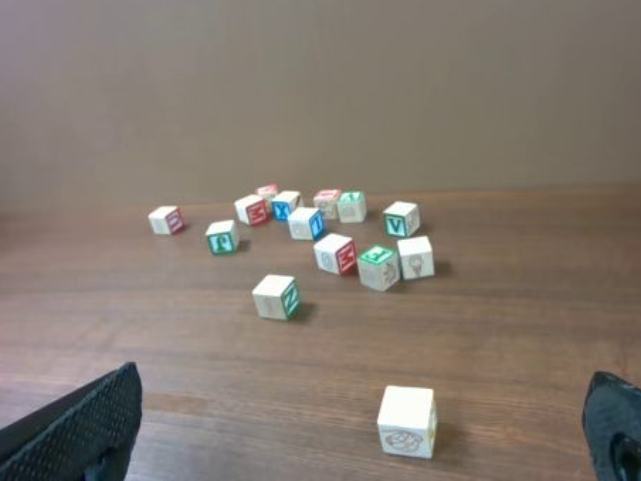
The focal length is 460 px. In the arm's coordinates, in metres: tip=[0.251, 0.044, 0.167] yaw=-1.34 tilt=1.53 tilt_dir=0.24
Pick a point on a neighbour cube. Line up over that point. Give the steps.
Neighbour cube: at (333, 249)
Going straight down, the gripper lands: below the picture
Gap right in the picture ≈ -0.057 m
Gap up in the picture ≈ 0.337 m
Picture right, in the arm's axes = (cos(yaw), sin(yaw)) = (cos(-1.34), sin(-1.34)) = (0.229, -0.973)
Picture up, in the arm's axes = (-sin(yaw), cos(yaw)) = (0.973, 0.229)
Move = gap right × picture right + gap up × picture up = -0.057 × (0.229, -0.973) + 0.337 × (0.973, 0.229) = (0.315, 0.133) m
Goal = tip + move = (0.251, 0.044) + (0.315, 0.133) = (0.566, 0.177) m
Length of the move = √(0.315² + 0.133²) = 0.342 m
Already lined up (within 0.02 m)? 0.342 ≥ 0.02, so no
